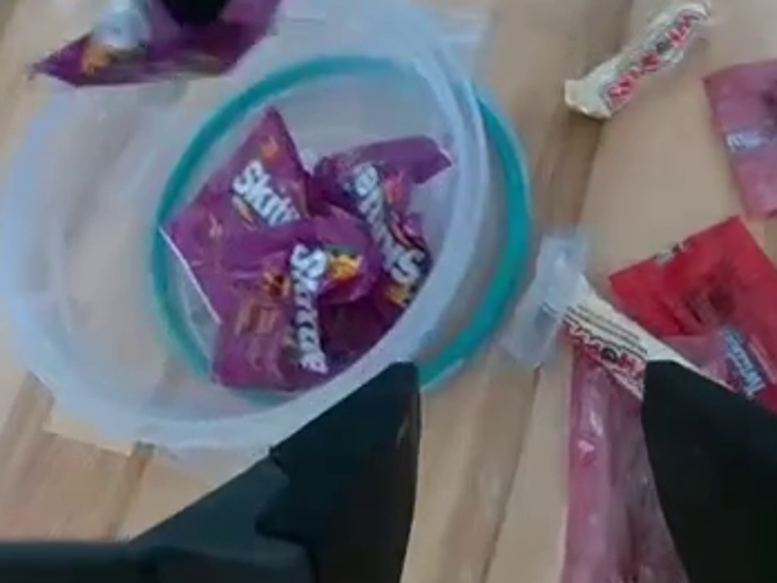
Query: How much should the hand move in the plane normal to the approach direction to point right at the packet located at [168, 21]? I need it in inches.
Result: Left 3.5 in; up 2.1 in.
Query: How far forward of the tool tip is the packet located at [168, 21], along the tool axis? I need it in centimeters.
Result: Approximately 9.8 cm.
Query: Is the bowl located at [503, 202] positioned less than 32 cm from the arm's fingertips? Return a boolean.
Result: True
